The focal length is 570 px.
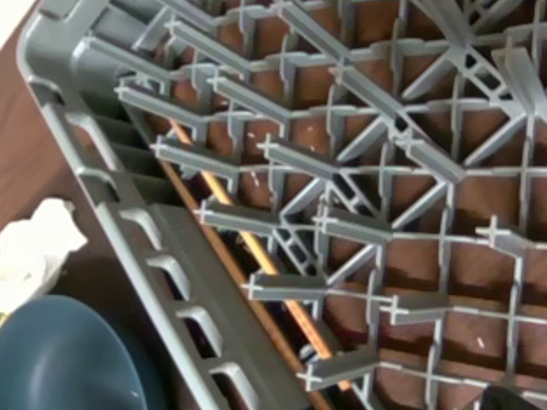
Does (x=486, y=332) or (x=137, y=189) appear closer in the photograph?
(x=486, y=332)

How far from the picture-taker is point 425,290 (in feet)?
1.09

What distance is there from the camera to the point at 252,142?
406 millimetres

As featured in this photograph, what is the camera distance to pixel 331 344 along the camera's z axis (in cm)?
34.6

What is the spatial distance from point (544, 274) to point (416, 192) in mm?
80

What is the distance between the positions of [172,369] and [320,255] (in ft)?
0.50

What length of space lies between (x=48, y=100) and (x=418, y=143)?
0.25 metres

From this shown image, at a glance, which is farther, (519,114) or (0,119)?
(0,119)

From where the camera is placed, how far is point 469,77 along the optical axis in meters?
0.32

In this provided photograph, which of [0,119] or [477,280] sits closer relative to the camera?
[477,280]

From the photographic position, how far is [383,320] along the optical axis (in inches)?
13.44

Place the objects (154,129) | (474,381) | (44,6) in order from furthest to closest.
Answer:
(154,129)
(44,6)
(474,381)

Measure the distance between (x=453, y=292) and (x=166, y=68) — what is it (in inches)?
10.45

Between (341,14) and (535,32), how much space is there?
11.6 centimetres

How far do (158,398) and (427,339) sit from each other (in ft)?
0.61

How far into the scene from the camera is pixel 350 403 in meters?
0.34

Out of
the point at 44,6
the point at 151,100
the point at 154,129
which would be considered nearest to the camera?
the point at 151,100

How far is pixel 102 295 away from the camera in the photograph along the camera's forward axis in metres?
0.47

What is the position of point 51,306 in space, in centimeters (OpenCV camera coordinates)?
(-17.7, 8.1, 43.7)

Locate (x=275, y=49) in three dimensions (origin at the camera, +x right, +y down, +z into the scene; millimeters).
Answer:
(0, -108, 401)

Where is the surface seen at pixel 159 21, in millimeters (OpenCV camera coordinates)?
(-91, -145, 450)

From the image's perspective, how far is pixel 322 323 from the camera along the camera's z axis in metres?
0.36

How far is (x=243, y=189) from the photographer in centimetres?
40.3
